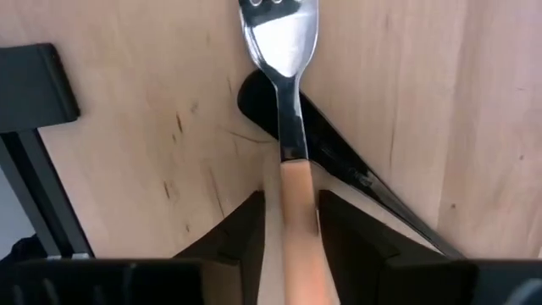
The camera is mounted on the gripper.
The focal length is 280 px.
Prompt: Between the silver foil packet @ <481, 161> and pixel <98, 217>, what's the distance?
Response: I don't see any silver foil packet in this image.

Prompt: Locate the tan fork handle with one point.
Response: <296, 203>

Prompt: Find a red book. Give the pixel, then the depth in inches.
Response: This photo doesn't show any red book.

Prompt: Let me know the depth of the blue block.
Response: I can't spot any blue block.

